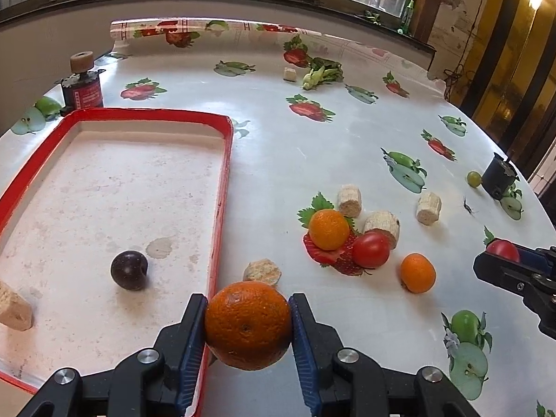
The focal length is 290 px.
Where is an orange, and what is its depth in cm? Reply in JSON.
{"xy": [247, 318], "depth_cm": 10.0}
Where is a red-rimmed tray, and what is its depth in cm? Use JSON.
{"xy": [115, 179], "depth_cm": 26.1}
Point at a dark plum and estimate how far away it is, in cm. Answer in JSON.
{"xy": [130, 263], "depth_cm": 18.2}
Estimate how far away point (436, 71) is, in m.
1.117
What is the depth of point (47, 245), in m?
0.202
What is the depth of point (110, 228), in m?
0.224
